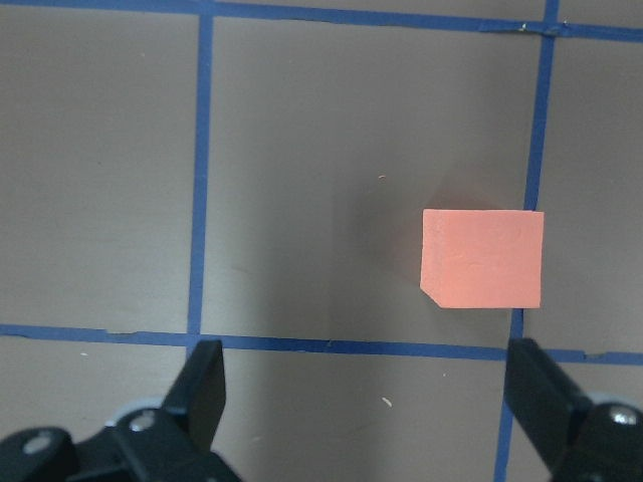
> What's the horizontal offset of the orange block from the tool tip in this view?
Right by 7.8 centimetres
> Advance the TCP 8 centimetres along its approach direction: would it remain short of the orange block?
Yes
